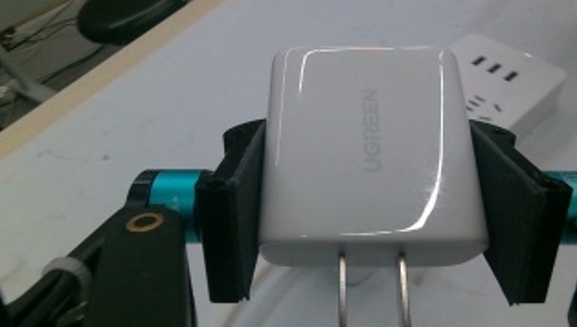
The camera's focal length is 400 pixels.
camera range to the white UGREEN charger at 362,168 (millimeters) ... 92
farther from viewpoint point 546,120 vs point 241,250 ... point 546,120
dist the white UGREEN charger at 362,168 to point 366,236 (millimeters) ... 16
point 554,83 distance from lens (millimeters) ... 259
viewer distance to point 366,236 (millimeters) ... 85
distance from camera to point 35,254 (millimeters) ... 301
